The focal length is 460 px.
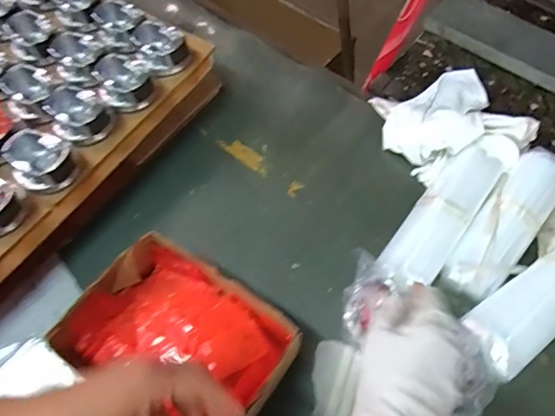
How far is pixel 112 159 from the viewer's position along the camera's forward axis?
0.605m

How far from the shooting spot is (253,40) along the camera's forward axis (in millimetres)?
769

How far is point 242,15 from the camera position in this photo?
1190mm

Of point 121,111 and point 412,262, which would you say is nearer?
point 412,262

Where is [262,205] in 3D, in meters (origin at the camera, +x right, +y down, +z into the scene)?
(-0.019, -0.003, 0.632)

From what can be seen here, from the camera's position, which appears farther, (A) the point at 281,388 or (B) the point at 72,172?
(B) the point at 72,172

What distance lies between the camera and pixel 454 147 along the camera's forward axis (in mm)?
591

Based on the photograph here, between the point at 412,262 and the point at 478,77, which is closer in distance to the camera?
the point at 412,262

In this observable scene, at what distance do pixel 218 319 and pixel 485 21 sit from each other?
24.21 inches

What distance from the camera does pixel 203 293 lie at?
51.4 cm

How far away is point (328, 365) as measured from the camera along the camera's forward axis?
517 millimetres

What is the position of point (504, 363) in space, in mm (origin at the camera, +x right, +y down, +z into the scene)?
(238, 164, 468)

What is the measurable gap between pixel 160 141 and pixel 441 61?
45.8cm

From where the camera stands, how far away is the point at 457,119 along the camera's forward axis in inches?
23.61

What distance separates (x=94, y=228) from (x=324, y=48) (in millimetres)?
855

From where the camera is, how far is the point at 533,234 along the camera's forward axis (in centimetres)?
55.0

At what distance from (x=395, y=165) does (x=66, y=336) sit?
446mm

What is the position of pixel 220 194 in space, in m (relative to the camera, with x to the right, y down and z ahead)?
(-0.076, -0.018, 0.643)

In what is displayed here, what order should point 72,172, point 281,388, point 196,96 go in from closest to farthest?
point 281,388 < point 72,172 < point 196,96

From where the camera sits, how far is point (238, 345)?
1.611 feet

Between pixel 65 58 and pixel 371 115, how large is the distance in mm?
428

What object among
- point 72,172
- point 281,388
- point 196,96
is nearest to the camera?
point 281,388

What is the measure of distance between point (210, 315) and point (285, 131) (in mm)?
309
